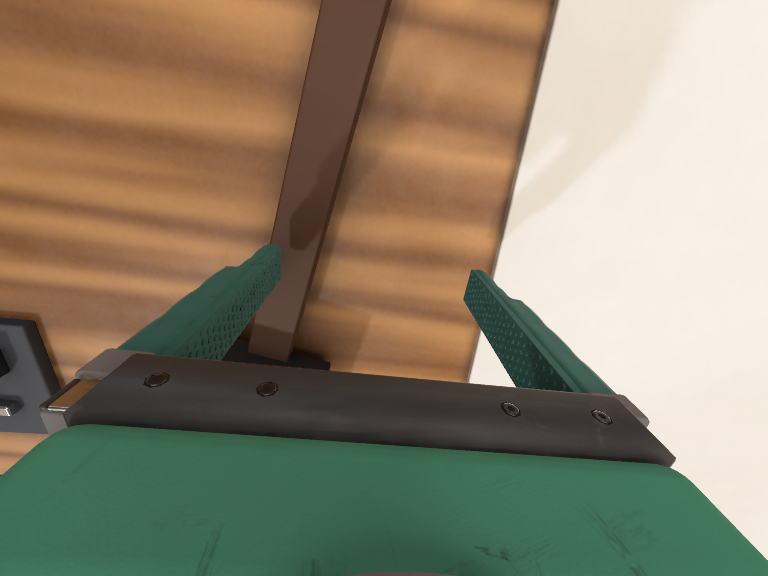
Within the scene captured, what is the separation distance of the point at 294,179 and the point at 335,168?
29 millimetres

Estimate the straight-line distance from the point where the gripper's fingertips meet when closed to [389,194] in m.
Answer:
0.069

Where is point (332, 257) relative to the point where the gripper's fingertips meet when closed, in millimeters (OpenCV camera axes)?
(-38, -16, 46)

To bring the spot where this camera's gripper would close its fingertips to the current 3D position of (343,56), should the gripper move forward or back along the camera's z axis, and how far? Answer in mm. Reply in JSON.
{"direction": "back", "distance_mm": 32}

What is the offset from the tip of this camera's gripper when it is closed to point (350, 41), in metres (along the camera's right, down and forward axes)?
(-0.014, -0.132, -0.035)

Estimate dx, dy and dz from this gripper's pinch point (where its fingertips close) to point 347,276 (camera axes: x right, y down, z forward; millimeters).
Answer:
(-26, 0, 53)

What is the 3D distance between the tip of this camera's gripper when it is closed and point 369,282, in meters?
0.057

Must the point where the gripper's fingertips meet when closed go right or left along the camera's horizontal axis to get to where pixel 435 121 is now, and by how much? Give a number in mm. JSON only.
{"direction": "right", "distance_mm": 42}

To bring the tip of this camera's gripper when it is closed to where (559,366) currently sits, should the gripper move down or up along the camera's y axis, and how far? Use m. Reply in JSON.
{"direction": "down", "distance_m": 0.040}

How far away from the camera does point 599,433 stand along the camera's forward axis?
7.1cm

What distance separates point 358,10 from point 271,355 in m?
0.245

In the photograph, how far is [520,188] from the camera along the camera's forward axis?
228 mm

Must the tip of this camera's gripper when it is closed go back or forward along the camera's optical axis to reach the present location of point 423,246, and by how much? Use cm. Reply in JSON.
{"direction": "forward", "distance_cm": 4.4}

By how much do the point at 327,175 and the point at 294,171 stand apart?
0.071 feet

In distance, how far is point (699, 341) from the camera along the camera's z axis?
0.957 feet

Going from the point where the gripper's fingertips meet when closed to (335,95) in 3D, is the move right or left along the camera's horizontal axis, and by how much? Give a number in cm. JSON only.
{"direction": "left", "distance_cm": 2.4}

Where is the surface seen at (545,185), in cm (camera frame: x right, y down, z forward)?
(12.2, -7.8, 22.8)

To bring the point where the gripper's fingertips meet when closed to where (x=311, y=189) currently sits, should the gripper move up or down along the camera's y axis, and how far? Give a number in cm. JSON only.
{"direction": "up", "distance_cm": 5.7}

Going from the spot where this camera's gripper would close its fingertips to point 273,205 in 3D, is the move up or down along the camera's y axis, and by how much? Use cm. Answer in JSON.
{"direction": "up", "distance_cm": 5.5}

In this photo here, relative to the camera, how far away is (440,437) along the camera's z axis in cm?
6.4
